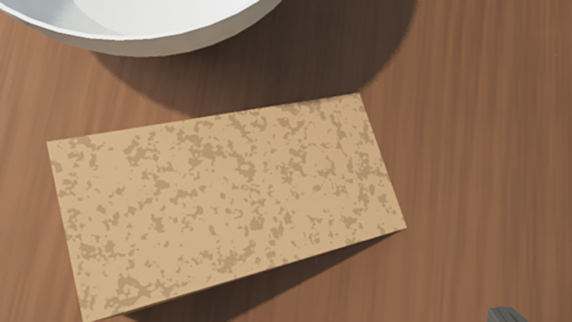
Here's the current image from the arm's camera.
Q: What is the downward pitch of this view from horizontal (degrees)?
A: 77°
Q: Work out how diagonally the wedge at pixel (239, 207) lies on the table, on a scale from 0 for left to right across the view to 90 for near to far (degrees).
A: 17°
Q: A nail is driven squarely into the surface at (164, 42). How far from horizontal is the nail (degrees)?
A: 5°
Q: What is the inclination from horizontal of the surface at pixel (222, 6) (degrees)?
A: 0°
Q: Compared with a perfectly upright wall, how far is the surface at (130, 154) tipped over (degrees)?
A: 71°
